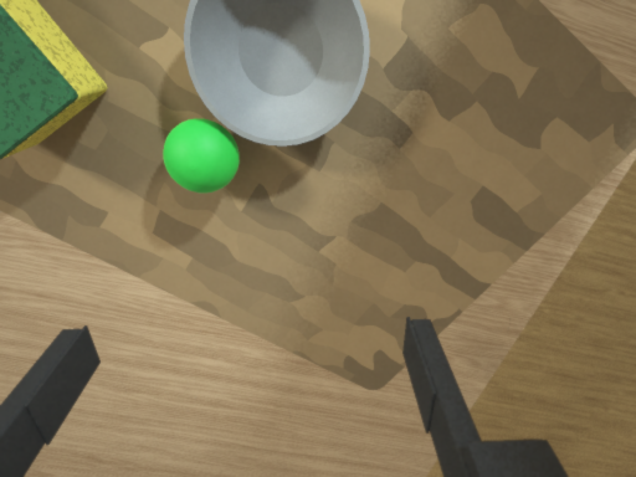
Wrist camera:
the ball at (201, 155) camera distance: 21.0 cm
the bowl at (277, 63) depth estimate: 22.4 cm
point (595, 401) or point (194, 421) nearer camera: Point (194, 421)
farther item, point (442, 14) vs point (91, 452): Point (91, 452)
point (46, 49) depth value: 19.5 cm
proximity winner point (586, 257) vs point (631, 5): Point (631, 5)
